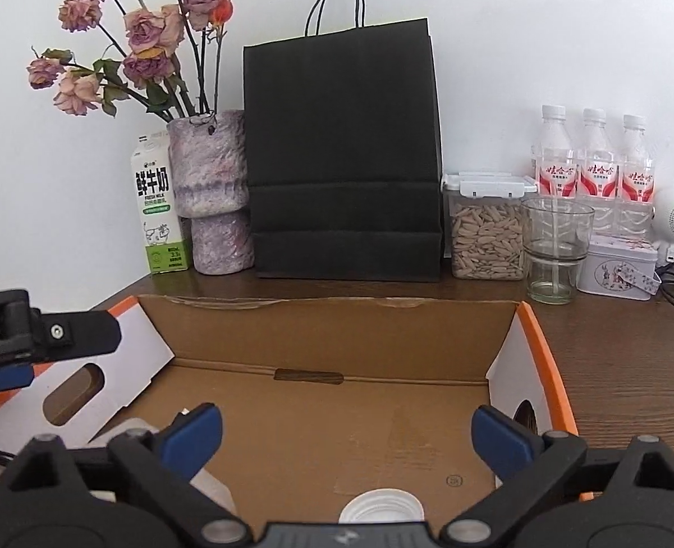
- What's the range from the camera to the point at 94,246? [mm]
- Close to 825mm.
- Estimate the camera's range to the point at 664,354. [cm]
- The depth is 29.9cm.
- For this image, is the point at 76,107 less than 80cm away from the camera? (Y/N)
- Y.
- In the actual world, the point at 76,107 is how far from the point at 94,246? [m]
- ~0.437m
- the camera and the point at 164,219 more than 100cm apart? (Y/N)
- N.
